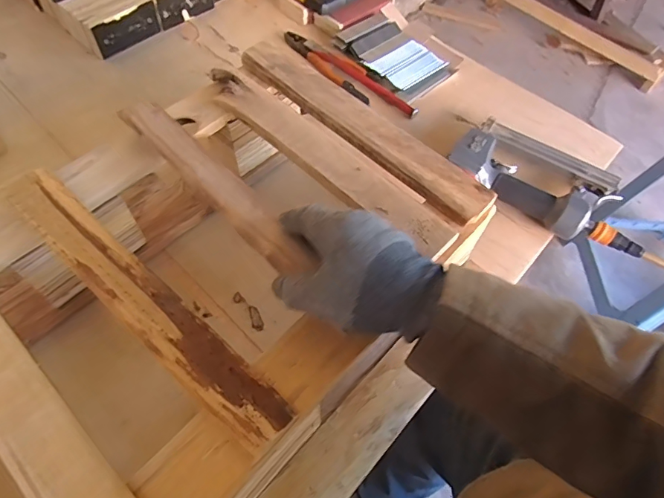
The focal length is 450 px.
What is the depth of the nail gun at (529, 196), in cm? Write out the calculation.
Opposite edges: (449, 152), (594, 224)
Actual size ~ 22.7 cm
Size in pixels = sqrt((594 - 449)**2 + (224 - 152)**2) = 162 px
Depth = focal length * actual size / size in pixels = 450 * 22.7 / 162 = 63.1 cm
